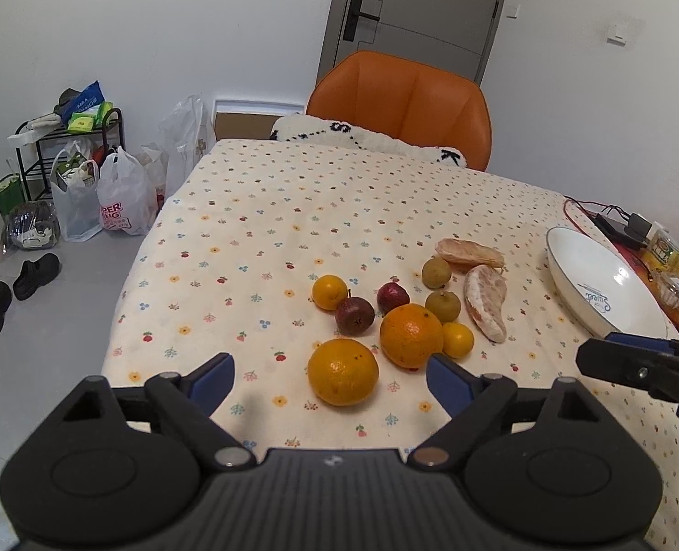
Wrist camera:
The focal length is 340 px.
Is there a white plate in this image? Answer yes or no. Yes
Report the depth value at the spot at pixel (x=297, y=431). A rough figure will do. 17 cm
